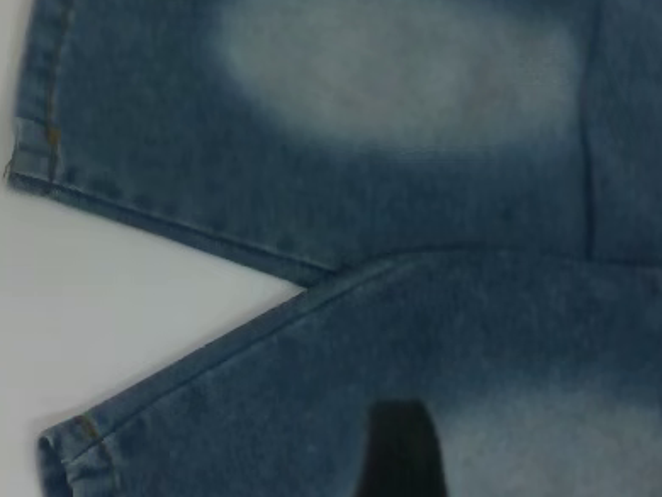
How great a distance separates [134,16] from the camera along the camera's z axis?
1.127ft

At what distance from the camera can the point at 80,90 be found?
330mm

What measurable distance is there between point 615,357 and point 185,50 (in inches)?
6.97

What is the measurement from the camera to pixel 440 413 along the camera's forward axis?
338mm

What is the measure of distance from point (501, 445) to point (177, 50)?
16.7 centimetres

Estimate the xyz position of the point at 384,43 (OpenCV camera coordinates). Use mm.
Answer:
(19, -73, 368)

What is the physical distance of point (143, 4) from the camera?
346mm

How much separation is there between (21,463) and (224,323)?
0.073 m

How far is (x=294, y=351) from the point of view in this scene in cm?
32.5

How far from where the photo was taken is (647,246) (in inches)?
14.56

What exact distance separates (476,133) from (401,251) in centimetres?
5.4

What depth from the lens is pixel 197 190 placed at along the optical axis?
328 millimetres

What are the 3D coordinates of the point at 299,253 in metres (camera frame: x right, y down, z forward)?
(-0.010, 0.002, 0.331)

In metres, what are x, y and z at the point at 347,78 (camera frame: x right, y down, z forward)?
(0.006, -0.059, 0.359)

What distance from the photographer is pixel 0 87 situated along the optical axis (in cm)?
32.4

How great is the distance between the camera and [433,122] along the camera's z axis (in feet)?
1.186

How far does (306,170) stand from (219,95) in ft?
0.125

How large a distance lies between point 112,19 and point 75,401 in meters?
0.126
